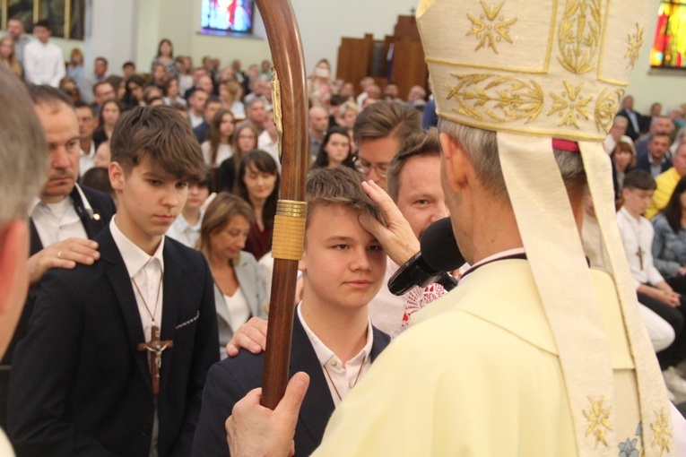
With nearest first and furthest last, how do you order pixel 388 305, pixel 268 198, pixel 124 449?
pixel 124 449 < pixel 388 305 < pixel 268 198

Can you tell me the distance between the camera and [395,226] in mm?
2201

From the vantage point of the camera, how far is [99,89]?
10.2 meters

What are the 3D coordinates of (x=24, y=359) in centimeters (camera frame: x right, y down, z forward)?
(-90, 37, 234)

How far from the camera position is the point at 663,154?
1160 cm

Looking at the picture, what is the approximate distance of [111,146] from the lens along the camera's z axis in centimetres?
281

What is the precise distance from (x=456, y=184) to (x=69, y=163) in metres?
1.97

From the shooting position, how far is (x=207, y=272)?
9.20 feet

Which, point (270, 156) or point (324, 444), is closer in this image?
point (324, 444)

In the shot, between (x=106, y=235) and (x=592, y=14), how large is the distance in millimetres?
1664

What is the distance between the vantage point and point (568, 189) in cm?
148

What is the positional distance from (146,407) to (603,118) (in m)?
1.62

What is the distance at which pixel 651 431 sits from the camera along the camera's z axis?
4.65ft

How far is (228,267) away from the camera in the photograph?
4441mm

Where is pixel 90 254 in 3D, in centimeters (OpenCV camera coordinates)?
(-75, 8, 247)

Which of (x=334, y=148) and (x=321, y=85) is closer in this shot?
(x=334, y=148)

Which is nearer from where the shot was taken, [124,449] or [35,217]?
[124,449]

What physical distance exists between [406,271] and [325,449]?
669mm

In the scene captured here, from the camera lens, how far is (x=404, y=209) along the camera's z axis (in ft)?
9.68

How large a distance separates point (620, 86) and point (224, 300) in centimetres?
294

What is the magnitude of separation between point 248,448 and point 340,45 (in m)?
18.6

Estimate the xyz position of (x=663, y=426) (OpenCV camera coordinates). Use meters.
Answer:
(0.56, 0.34, 1.44)

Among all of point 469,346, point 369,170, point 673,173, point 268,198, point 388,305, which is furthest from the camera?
point 673,173
